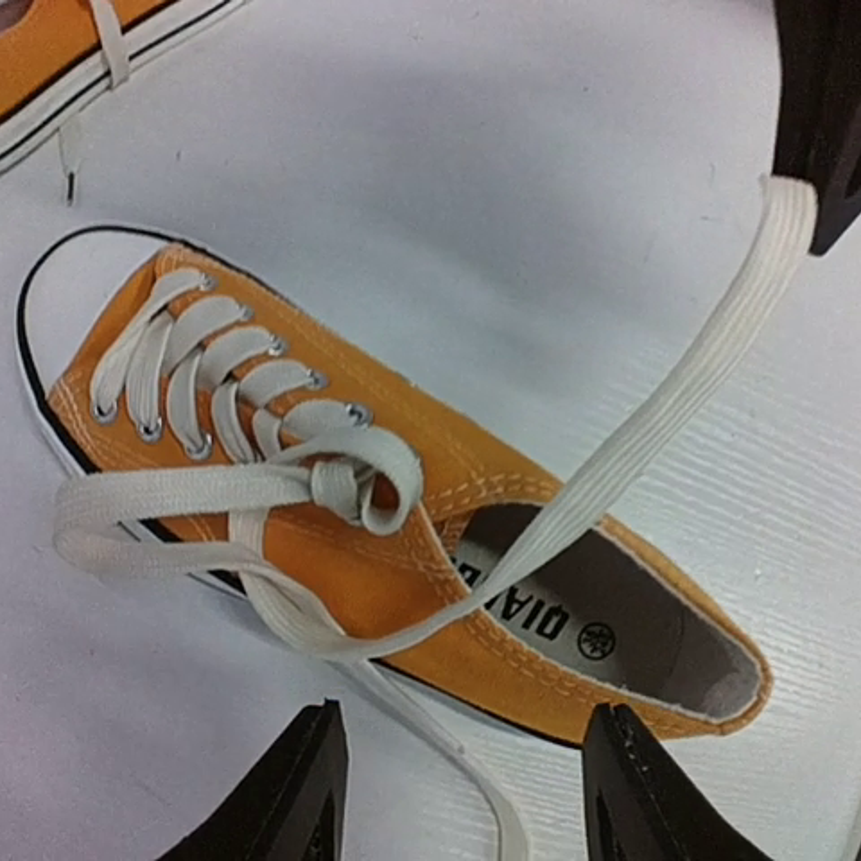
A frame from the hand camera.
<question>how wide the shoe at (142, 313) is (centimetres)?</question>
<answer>7 cm</answer>
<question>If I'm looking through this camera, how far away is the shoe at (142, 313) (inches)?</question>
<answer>6 in</answer>
